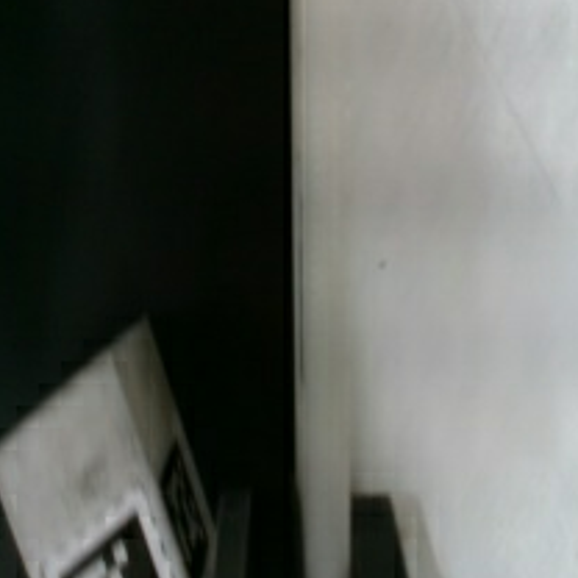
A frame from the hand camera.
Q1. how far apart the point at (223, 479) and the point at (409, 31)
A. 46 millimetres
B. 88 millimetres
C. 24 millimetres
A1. B

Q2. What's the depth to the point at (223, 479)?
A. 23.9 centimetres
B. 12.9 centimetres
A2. B

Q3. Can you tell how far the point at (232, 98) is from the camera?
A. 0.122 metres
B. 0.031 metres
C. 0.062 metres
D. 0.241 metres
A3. A

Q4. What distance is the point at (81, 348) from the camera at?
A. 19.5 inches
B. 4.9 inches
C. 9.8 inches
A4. B

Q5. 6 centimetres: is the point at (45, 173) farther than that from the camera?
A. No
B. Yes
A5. B

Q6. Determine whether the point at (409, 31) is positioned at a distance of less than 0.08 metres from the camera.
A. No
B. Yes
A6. A

